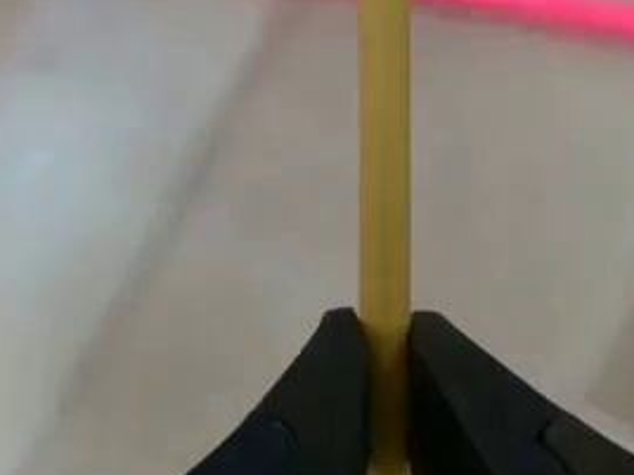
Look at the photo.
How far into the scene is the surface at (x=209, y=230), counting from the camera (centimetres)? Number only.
15.8
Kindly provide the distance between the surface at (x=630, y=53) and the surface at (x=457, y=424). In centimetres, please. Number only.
11.6
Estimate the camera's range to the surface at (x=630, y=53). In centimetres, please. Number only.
15.9
